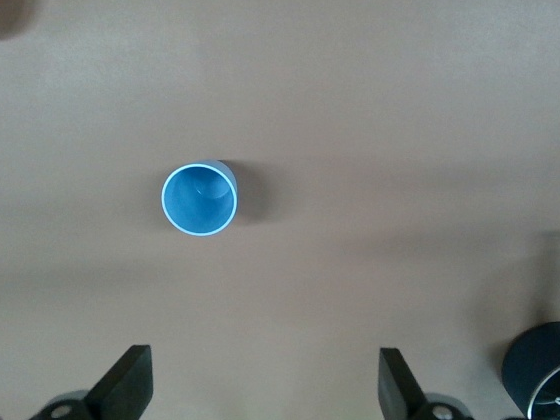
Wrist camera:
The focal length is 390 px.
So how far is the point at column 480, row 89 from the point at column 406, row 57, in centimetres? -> 10.3 cm
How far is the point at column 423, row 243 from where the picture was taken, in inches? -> 20.9 in
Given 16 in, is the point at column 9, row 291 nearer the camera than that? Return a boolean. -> false
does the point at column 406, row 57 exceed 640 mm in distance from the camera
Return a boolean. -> false
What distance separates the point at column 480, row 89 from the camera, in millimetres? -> 472 mm
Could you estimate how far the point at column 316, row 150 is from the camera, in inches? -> 19.6 in
